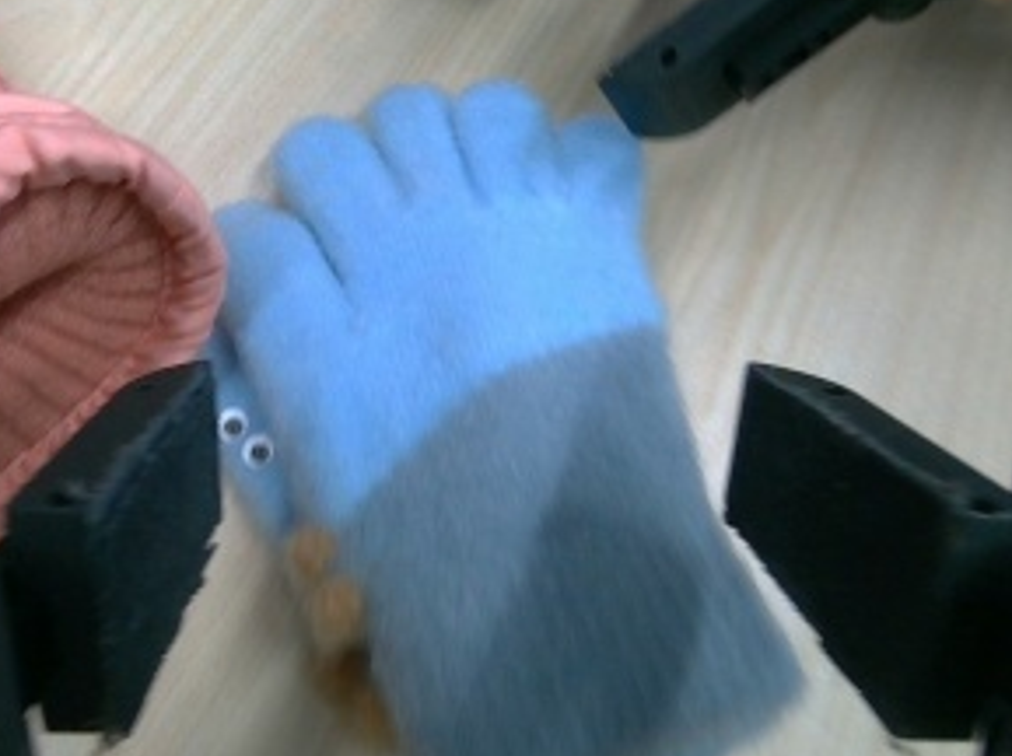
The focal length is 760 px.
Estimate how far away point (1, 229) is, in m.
0.097
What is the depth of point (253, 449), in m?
0.135
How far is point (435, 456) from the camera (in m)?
0.119
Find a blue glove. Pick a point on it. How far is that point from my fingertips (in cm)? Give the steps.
Where the fingertips would meet: pixel (474, 414), depth ≈ 11.4 cm
Blue glove: pixel (491, 418), depth ≈ 12.0 cm
Ahead = object depth - fingertip depth = 12.0 - 11.4 = 0.6 cm
Right of the fingertips ≈ 0.3 cm
Down from the fingertips ≈ 0.1 cm
Straight-line distance = √(ahead² + right² + down²) = √(0.6² + 0.3² + 0.1²) = 0.7 cm
